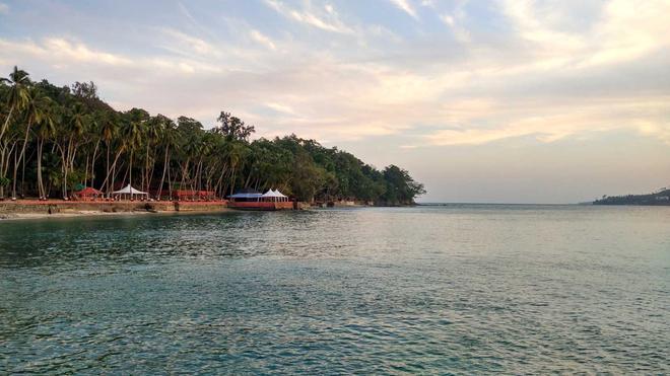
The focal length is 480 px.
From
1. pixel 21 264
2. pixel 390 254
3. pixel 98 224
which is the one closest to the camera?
pixel 21 264

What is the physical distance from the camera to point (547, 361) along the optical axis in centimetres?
1241

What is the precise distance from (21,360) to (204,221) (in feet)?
203

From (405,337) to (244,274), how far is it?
43.3ft

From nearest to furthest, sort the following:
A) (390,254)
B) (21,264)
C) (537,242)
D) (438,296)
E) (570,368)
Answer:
1. (570,368)
2. (438,296)
3. (21,264)
4. (390,254)
5. (537,242)

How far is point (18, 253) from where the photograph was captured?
30719 millimetres

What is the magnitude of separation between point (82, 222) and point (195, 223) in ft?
46.2

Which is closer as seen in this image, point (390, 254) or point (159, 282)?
point (159, 282)

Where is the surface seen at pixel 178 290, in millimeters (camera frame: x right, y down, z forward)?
(-6829, 4464, 20797)

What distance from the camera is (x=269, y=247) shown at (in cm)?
3859

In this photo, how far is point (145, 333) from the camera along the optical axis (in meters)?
14.2

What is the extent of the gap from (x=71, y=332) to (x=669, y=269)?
1257 inches

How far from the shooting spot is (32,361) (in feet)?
38.5

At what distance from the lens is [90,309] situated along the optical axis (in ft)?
56.1

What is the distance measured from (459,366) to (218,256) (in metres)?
23.1

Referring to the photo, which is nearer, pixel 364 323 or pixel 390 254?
pixel 364 323

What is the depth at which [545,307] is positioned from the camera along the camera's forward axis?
18375mm

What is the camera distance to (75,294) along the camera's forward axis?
19.5 metres

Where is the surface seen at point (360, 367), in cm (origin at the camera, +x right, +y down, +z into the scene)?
(64, 445, 1182)

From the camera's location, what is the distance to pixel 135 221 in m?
67.9

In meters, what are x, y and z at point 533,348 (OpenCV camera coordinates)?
(5.58, 4.51, 13.42)

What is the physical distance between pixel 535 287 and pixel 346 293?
361 inches

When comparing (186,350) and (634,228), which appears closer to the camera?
(186,350)
